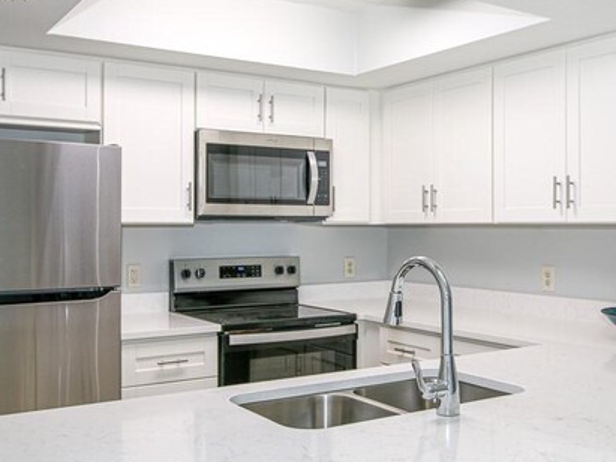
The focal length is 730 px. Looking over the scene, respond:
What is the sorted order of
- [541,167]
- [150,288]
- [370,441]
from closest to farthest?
[370,441], [541,167], [150,288]

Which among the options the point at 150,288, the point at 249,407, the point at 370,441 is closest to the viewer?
the point at 370,441

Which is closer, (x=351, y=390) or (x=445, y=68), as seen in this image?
(x=351, y=390)

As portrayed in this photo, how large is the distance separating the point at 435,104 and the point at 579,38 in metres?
0.84

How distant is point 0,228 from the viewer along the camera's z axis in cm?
252

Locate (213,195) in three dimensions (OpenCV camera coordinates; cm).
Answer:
(-43, -16, 332)

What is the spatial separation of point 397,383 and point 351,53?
186 cm

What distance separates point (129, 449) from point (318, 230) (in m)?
2.74

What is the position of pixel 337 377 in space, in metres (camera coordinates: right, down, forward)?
(0.09, 0.42, 2.08)

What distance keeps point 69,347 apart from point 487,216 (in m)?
1.83

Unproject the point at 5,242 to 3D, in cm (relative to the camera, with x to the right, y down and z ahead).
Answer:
(-104, 4, 253)

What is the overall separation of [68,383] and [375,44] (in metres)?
1.97

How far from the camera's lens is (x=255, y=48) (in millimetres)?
3202

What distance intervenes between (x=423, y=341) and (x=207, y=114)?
141 centimetres

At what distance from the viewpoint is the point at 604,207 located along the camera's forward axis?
2746 millimetres

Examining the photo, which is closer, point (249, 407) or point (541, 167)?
point (249, 407)

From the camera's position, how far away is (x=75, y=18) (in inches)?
110

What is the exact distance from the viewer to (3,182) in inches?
99.6

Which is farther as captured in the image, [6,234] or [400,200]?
[400,200]

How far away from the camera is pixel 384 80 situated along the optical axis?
3611mm

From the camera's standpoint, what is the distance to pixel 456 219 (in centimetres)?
340

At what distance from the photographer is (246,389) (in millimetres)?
1913

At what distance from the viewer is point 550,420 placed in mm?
1627
